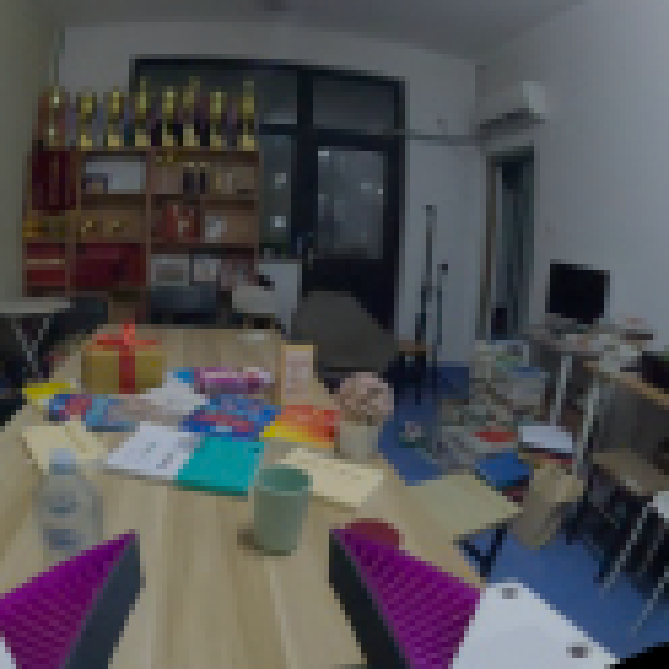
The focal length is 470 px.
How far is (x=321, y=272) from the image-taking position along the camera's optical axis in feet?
12.913

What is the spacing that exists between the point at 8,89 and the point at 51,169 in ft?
2.670

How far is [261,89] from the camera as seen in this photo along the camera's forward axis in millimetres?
3502

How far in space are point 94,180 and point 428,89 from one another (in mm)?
3003

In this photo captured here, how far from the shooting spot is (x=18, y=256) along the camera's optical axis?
2908 millimetres

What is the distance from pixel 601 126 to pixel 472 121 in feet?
5.994

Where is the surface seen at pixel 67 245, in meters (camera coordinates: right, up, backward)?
(-1.992, 0.707, -3.125)

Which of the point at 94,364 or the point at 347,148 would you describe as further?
the point at 347,148

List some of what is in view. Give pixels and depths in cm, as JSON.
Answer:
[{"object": "wooden worktop", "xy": [175, 590], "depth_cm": 49.1}, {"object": "pale green cup", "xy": [277, 509], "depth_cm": 58.0}, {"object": "plastic bottle", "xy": [67, 504], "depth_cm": 36.8}]

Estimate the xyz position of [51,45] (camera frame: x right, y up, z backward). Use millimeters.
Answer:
(-2142, 2429, -2774)

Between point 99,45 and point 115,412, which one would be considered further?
point 99,45

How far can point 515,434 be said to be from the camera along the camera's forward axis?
2.280 metres

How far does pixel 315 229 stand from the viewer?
3858mm

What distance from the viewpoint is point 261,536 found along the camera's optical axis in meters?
0.594

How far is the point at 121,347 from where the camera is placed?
43.39 inches

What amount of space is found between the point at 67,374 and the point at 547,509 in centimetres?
189.3

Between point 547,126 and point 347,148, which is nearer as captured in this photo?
point 547,126

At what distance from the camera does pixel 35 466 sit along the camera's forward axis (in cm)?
70.0
